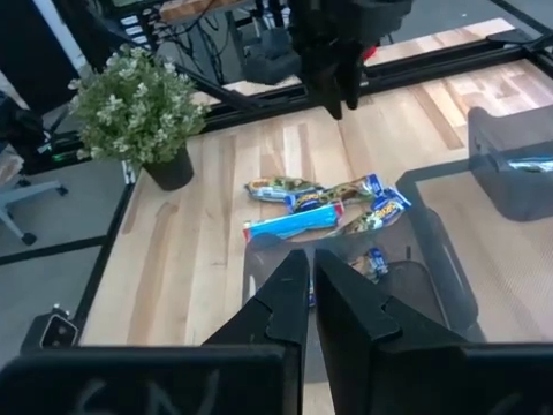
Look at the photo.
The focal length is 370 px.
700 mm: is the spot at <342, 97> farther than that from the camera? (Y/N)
N

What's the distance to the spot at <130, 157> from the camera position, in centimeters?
51.4 cm

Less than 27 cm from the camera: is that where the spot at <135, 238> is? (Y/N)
N

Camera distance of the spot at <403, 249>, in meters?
0.437 m

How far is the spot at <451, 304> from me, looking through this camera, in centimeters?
37.7 cm

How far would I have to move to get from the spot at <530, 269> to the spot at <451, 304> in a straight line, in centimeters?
9.4 cm

